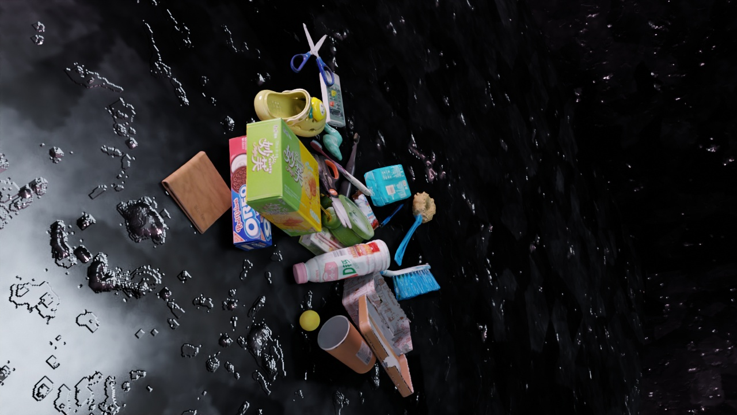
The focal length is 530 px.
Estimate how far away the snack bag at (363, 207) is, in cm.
127.2
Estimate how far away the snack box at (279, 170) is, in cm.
99.5
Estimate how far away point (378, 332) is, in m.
1.038
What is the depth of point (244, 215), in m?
0.957
